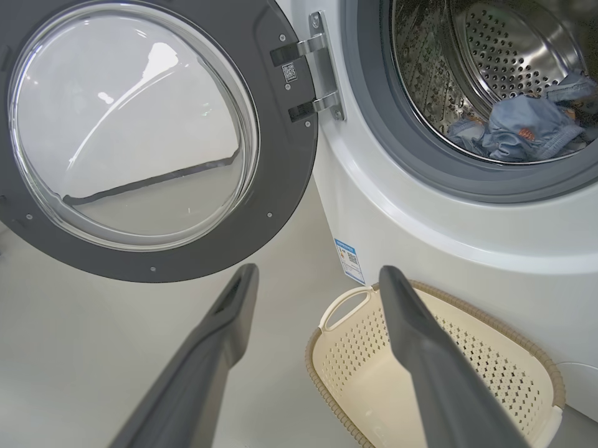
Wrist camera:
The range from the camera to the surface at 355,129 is 432 millimeters.
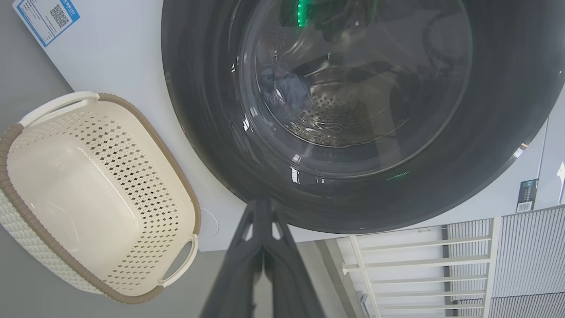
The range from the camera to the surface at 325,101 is 391 millimeters.
